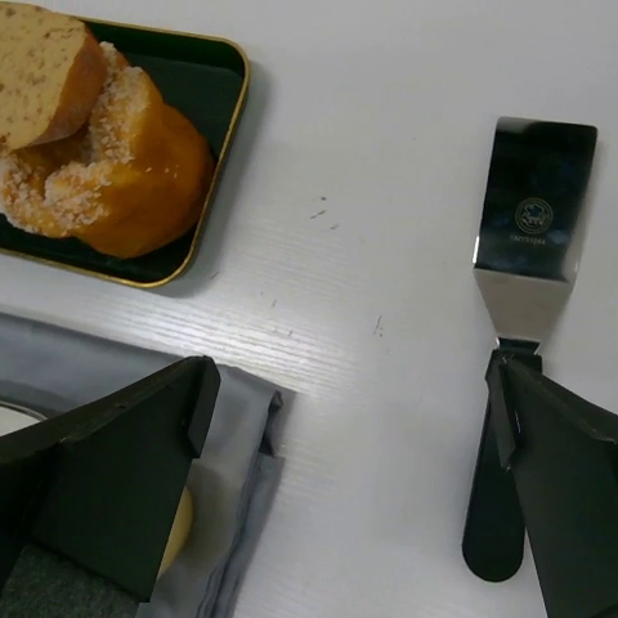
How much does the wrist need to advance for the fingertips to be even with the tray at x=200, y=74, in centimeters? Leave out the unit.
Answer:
28.4
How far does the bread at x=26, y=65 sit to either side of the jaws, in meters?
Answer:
0.169 left
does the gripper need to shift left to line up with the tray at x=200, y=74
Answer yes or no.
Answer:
yes
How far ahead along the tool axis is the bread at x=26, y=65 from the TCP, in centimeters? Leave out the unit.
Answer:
17.3
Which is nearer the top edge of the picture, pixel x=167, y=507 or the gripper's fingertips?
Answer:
the gripper's fingertips
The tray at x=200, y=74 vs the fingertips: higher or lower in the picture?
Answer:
higher
